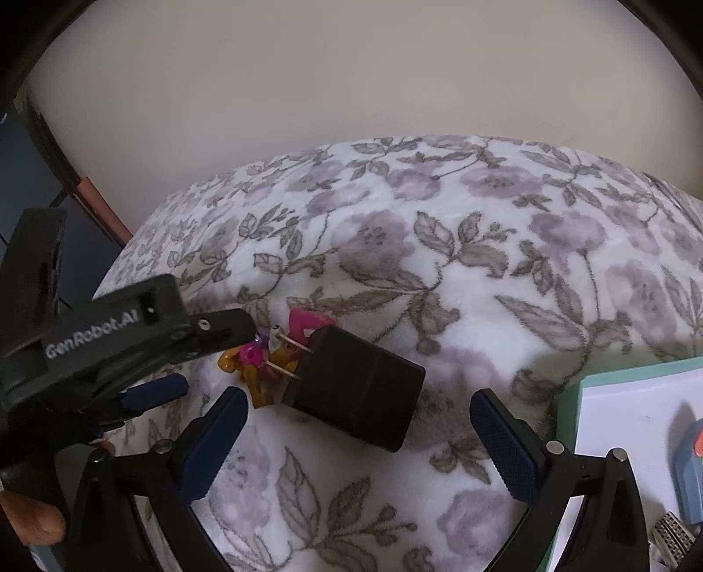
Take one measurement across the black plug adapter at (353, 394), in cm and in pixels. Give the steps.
Physical span ~ 3.7 cm
Endpoints: (337, 429), (376, 346)
Span in the image = sqrt((376 - 337)**2 + (429 - 346)**2) = 92 px
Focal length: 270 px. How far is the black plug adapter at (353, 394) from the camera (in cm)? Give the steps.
Depth = focal length * physical span / span in the image = 270 * 3.7 / 92 = 10.9 cm
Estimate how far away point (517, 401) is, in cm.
11.0
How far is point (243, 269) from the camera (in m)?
0.233
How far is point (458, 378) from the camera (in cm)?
12.6
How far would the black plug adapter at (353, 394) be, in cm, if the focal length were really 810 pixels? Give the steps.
Depth = focal length * physical span / span in the image = 810 * 3.7 / 92 = 32.6 cm
